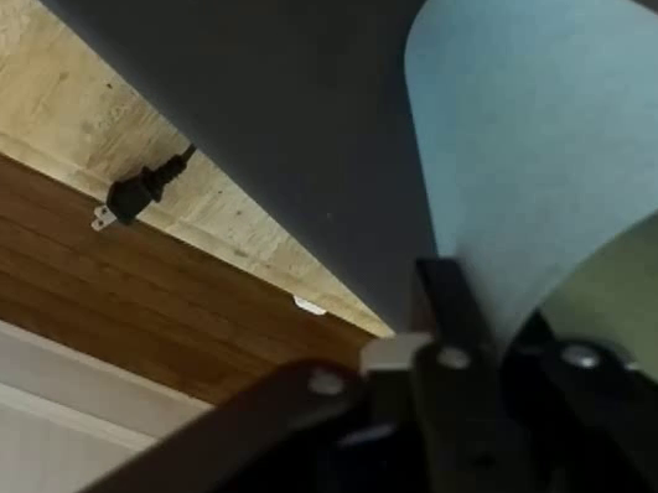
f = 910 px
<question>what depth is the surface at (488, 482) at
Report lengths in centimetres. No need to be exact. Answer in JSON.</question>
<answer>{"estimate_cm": 10}</answer>
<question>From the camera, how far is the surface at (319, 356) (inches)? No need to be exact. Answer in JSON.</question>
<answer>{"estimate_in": 81}</answer>
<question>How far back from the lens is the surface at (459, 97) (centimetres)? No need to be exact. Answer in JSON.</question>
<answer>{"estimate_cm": 19}</answer>
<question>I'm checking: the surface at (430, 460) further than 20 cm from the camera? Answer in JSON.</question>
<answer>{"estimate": false}</answer>
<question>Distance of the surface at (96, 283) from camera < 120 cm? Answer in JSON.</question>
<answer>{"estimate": false}</answer>
